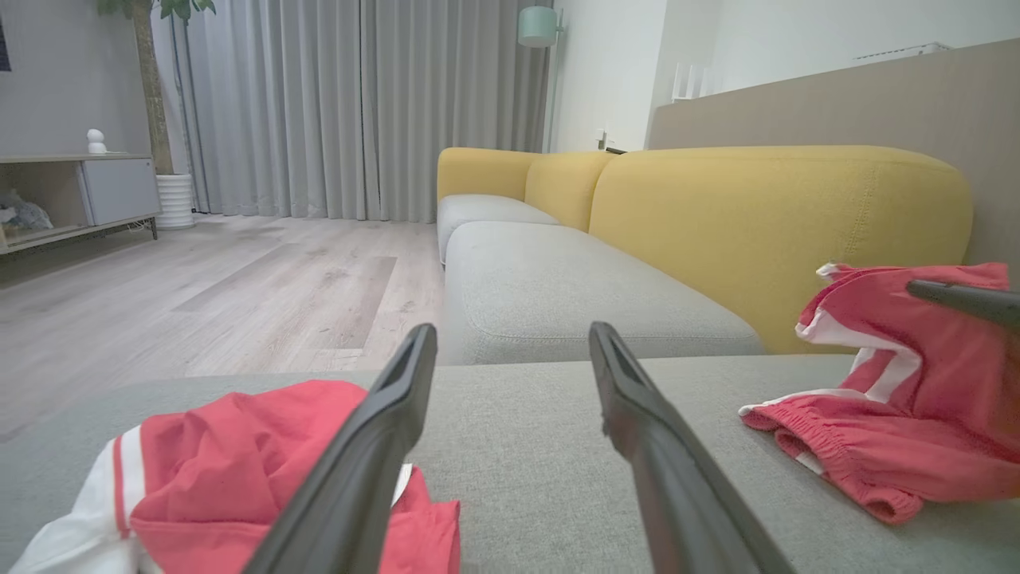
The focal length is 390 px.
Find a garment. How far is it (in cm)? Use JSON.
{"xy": [904, 435], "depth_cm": 25.8}
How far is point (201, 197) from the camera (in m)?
3.10
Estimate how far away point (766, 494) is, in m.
0.26
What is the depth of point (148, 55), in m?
2.23
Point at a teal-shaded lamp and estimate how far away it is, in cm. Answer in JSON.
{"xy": [539, 22], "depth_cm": 270.4}
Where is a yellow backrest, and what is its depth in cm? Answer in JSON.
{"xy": [735, 216], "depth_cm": 86.2}
